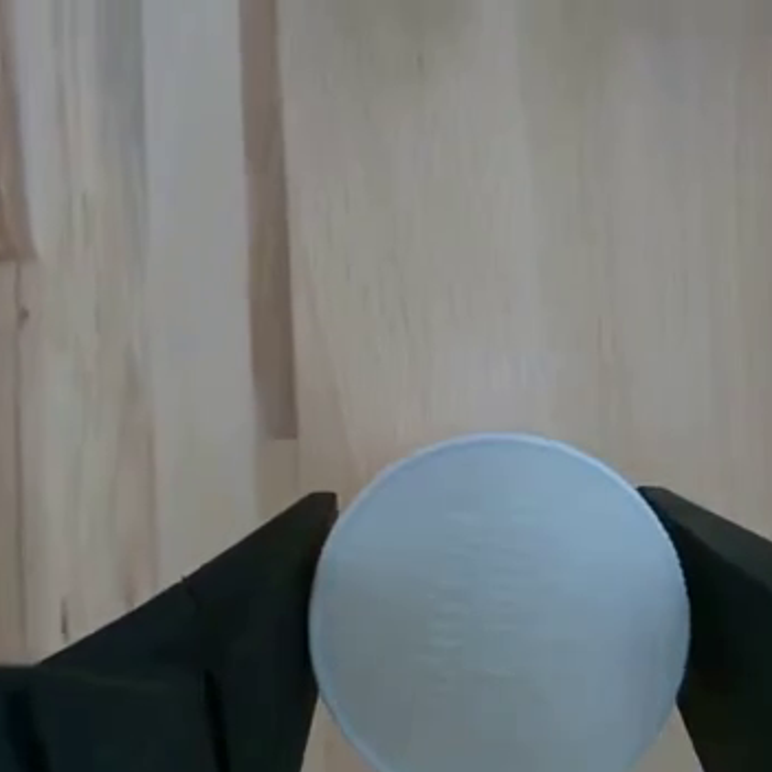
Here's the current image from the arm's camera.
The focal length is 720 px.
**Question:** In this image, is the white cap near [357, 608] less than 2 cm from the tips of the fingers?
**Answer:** no

